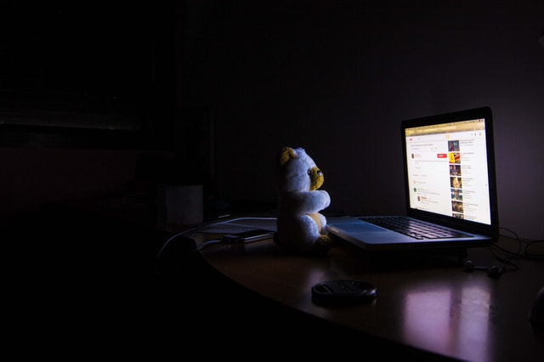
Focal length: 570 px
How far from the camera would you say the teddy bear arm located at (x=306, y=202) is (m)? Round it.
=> Looks like 1.06 metres.
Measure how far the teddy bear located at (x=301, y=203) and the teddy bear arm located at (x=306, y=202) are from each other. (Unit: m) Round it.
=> About 0.01 metres apart.
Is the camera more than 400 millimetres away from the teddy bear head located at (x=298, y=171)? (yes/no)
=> Yes.
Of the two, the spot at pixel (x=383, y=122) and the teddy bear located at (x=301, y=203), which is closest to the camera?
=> The teddy bear located at (x=301, y=203), I think.
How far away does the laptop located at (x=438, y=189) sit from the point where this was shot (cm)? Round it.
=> 115 centimetres.
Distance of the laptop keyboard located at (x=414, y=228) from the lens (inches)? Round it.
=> Somewhere near 43 inches.
